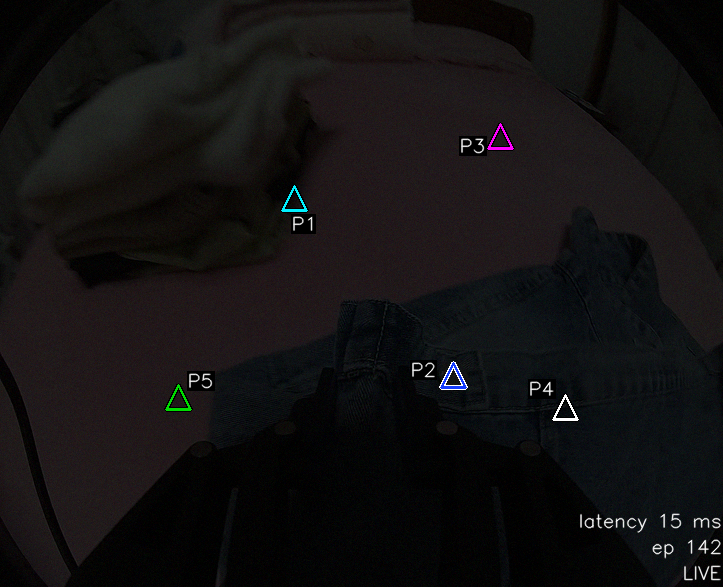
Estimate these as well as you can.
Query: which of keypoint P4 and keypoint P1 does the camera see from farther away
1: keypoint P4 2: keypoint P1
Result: 2
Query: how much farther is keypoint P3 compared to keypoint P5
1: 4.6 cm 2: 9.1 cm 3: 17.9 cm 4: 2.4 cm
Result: 3
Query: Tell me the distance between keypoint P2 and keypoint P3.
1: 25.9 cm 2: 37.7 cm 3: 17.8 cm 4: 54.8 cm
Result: 2
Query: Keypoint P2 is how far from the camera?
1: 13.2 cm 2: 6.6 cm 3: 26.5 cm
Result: 1
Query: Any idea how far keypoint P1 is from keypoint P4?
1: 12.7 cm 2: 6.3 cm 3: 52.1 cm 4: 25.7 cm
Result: 4
